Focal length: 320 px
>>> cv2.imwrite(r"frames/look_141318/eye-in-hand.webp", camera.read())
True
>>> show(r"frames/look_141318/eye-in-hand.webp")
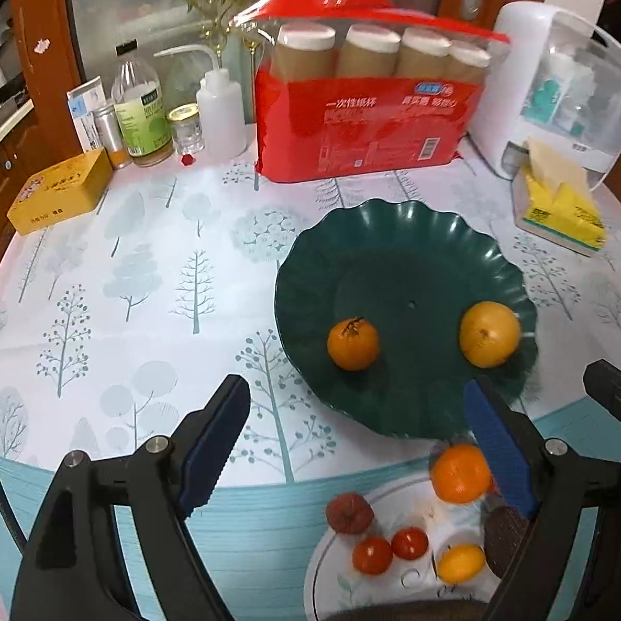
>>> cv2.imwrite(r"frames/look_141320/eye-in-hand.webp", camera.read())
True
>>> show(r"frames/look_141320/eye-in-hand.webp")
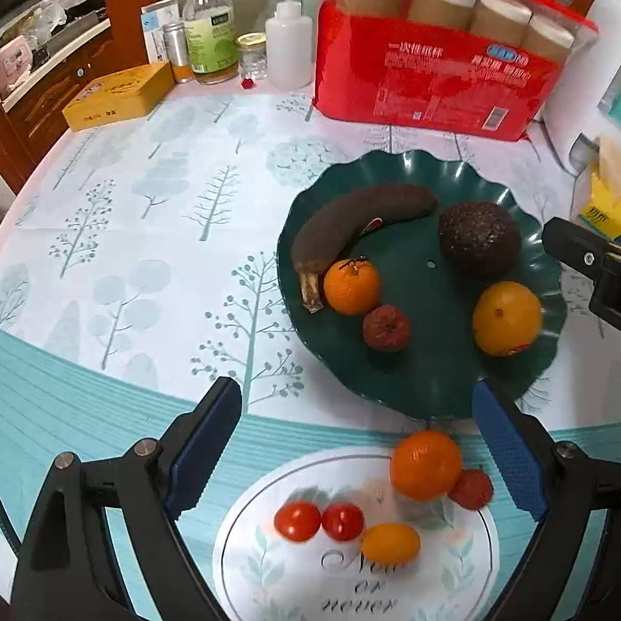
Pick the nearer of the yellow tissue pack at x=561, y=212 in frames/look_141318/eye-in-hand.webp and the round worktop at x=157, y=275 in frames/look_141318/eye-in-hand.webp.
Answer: The nearer one is the round worktop.
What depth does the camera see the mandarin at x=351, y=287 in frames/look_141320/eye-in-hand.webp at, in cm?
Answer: It's roughly 20.8 cm from the lens.
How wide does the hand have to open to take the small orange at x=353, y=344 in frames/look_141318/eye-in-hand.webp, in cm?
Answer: Just about 3.9 cm.
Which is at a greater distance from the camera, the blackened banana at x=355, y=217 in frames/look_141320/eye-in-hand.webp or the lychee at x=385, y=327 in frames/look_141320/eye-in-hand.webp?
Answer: The blackened banana sits farther back.
